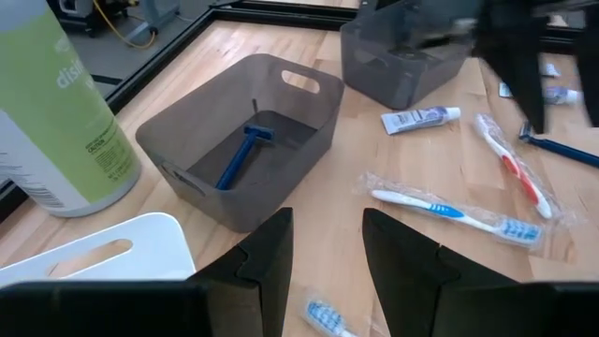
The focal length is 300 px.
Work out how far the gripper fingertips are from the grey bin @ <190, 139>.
28 centimeters
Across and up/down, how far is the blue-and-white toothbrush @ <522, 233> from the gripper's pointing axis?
right 20 centimeters, down 10 centimeters
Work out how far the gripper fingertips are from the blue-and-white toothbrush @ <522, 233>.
27 centimeters
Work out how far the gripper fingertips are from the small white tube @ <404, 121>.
33 centimeters
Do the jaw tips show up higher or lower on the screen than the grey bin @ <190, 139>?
lower
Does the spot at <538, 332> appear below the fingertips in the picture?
yes
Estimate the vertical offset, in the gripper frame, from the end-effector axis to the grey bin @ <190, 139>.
down 3 centimeters
